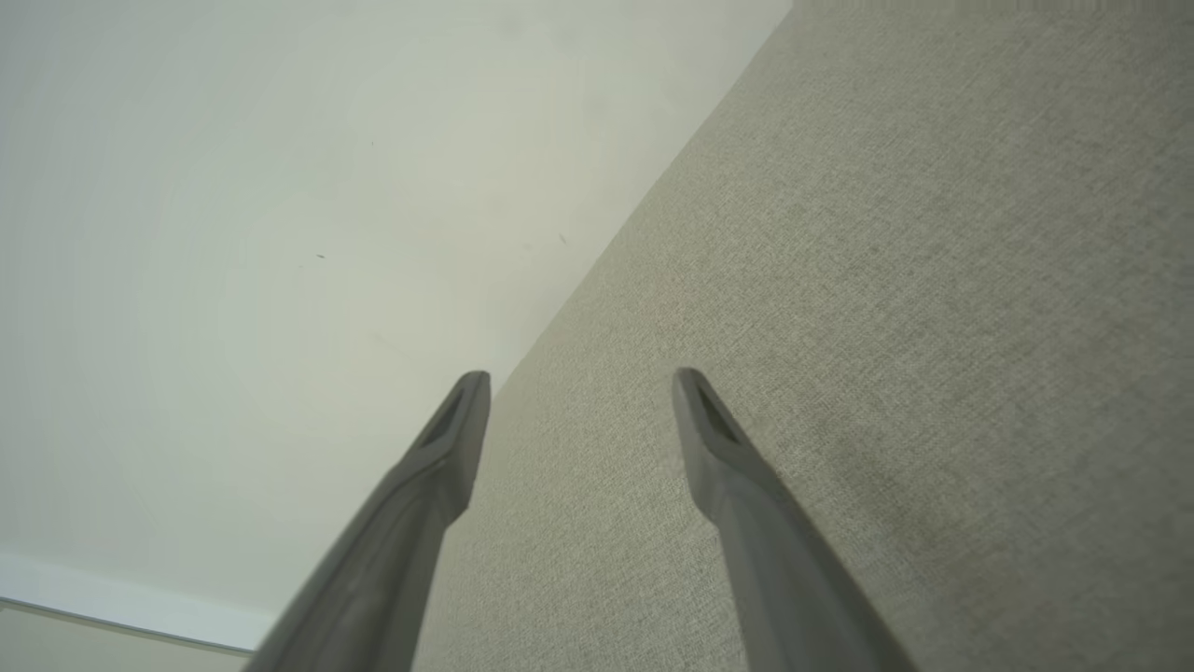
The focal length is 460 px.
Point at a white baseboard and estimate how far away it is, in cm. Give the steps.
Position in the image: (113, 597)
Edge pixels: (129, 630), (139, 585)
Apparent size = √((139 − 129)² + (630 − 585)²) = 46 px
True size ≈ 9.3 cm
Depth = focal length × true size / apparent size = 460 × 9.3 / 46 = 93.0 cm
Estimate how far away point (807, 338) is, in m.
0.18
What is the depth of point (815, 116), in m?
0.23
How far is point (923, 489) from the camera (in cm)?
12.9
